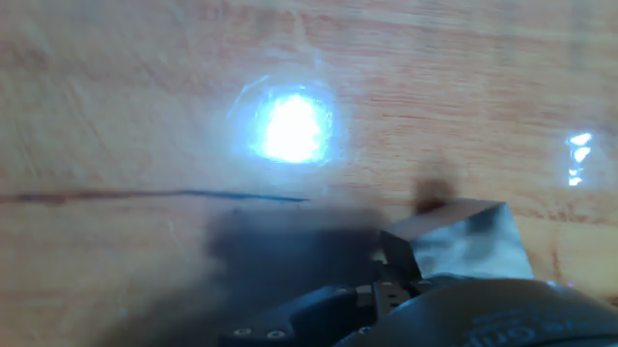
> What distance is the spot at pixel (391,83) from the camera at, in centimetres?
24.5 centimetres
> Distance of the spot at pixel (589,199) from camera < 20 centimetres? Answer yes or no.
no
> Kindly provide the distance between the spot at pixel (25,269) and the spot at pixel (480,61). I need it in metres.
0.268 metres
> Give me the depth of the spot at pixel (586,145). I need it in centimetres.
25.7 centimetres
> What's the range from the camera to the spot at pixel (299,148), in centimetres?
23.9 centimetres
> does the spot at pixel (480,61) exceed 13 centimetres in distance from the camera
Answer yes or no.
yes
